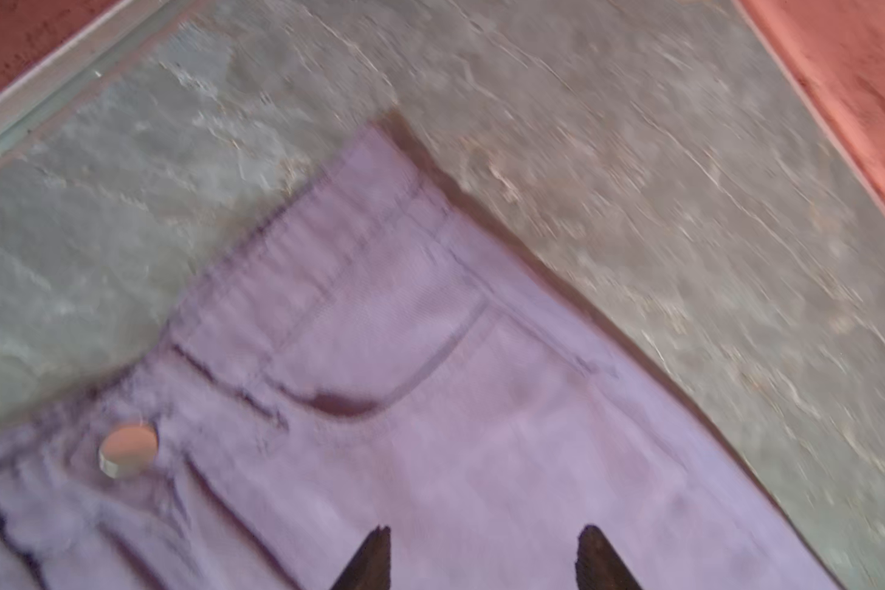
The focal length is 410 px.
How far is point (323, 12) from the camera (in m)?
0.202
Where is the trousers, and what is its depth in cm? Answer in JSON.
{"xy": [473, 435], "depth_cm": 21.3}
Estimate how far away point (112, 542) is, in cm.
17.1
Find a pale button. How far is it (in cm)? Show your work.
Location: (127, 448)
Edges: (123, 425), (132, 475)
Size in pixels = sqrt((132 - 123)^2 + (475 - 425)^2) = 51 px
Real size: about 2.0 cm
Depth = focal length * real size / size in pixels = 410 * 2.0 / 51 = 16.1 cm
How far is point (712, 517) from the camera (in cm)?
25.1
